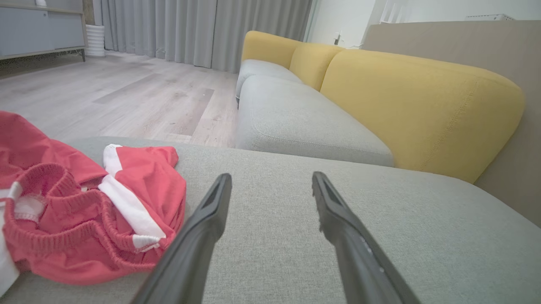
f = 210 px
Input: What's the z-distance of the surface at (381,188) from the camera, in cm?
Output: 41.1 centimetres, roughly.
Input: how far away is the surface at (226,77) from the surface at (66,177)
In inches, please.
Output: Roughly 127.2 inches.
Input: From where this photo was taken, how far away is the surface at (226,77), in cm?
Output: 310.8 centimetres, roughly.
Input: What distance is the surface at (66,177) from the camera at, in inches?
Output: I'd say 7.2 inches.
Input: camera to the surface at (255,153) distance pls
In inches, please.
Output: Looks like 18.2 inches.
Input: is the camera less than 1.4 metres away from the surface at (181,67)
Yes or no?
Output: no
